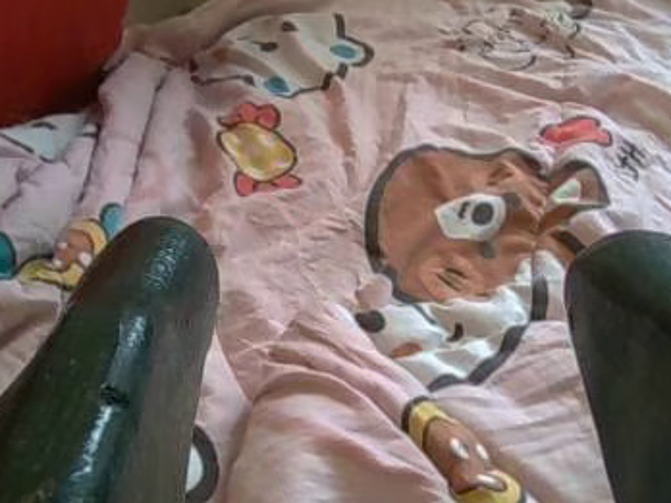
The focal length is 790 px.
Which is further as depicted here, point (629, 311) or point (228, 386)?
point (228, 386)

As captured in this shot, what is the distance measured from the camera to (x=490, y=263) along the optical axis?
56.3 centimetres

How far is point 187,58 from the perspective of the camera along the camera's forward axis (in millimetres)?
842

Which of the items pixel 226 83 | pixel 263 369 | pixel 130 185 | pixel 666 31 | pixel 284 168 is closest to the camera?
pixel 263 369

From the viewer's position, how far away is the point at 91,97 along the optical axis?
2.646 feet

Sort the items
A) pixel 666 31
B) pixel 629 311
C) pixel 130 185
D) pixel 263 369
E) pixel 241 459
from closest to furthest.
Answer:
pixel 629 311, pixel 241 459, pixel 263 369, pixel 130 185, pixel 666 31

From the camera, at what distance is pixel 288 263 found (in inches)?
21.99

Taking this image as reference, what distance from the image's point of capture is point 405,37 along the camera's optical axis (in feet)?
2.779

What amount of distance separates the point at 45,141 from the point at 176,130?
0.377ft

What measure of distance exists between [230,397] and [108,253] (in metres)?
0.371

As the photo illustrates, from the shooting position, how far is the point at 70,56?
72.3 cm

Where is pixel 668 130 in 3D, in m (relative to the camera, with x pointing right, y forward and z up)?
(0.302, 0.705, 0.110)

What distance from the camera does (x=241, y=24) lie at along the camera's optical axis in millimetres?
862

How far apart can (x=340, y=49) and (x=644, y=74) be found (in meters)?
0.312

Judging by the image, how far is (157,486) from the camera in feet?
0.248

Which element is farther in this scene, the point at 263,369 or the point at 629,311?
the point at 263,369

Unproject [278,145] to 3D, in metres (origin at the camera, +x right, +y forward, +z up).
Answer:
(-0.050, 0.674, 0.091)

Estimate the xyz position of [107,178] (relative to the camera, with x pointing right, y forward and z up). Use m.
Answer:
(-0.165, 0.563, 0.052)

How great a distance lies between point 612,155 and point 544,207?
4.15 inches

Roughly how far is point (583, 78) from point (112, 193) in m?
0.478

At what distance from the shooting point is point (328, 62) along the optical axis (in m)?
0.791

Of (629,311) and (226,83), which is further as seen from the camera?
(226,83)

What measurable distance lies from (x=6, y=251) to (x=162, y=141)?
21.1 cm
